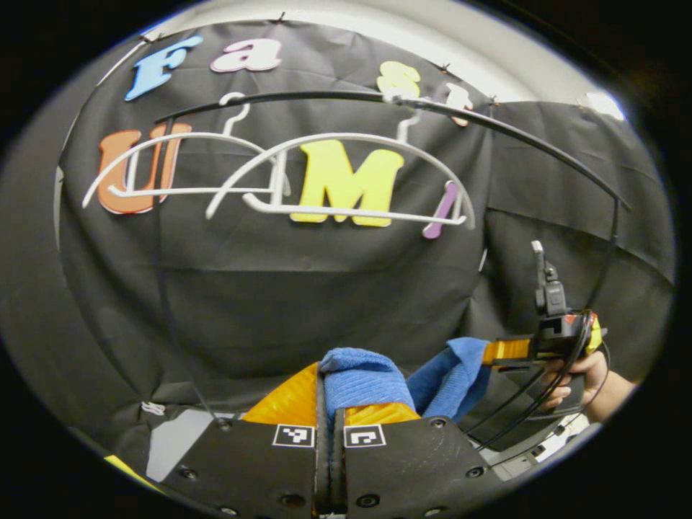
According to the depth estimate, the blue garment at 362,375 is eleven centimetres from the camera.
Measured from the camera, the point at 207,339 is sixty-five centimetres away.
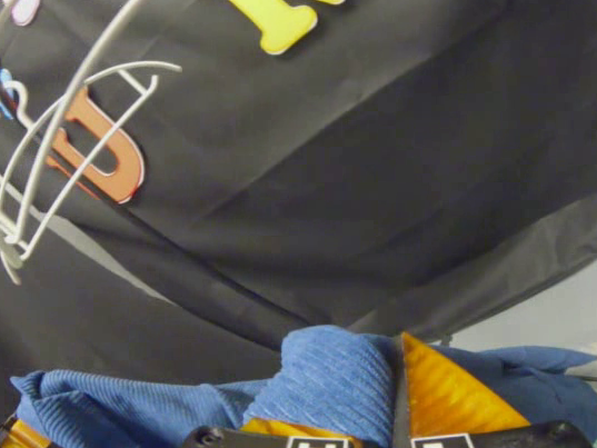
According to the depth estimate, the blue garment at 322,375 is eleven centimetres from the camera.
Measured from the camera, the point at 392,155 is sixty-eight centimetres away.
